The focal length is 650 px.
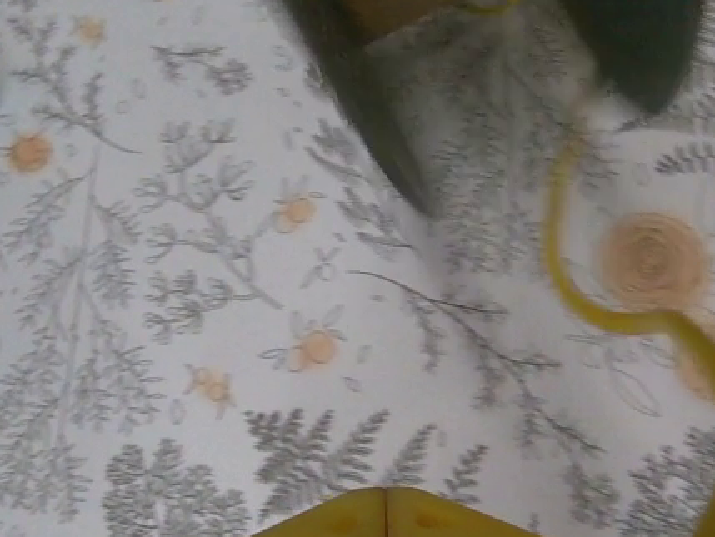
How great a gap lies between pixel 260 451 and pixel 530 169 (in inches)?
5.97

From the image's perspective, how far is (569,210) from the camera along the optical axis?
9.86 inches

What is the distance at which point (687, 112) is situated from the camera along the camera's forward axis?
25.3 cm

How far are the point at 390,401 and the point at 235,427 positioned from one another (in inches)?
2.38

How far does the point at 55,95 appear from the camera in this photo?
31.2cm

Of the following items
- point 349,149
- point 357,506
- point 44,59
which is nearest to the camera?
point 357,506

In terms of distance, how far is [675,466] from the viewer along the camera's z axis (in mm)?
218

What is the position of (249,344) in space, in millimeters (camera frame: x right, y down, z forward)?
(-43, 30, 259)

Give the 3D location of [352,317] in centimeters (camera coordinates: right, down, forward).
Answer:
(-0.2, 1.9, 25.4)

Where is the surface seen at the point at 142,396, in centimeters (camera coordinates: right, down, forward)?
(-8.5, 5.1, 26.1)

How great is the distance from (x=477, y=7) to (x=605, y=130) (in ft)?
0.26

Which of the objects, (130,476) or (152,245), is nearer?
(130,476)

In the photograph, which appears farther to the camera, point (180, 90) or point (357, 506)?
point (180, 90)

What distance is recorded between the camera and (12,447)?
265 millimetres

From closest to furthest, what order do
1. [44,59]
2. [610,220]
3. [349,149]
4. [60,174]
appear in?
[610,220] < [349,149] < [60,174] < [44,59]

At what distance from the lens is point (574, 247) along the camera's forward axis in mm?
246

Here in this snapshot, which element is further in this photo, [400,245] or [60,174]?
[60,174]

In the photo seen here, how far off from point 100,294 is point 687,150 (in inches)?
9.65

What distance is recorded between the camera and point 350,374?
0.814 ft

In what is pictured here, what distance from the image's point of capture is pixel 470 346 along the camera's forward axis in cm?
24.2

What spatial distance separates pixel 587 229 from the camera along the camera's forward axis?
24.7 cm

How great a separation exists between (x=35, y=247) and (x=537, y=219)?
0.707 ft

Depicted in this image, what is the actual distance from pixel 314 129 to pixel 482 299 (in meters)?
0.10
